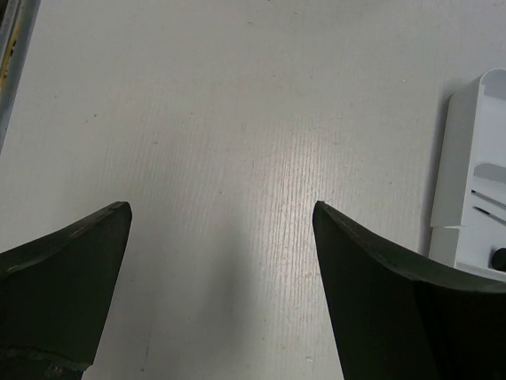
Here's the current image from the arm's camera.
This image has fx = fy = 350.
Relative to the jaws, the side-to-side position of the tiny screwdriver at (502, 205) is 0.235 meters right.
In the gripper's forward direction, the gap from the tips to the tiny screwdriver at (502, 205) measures 0.085 meters.
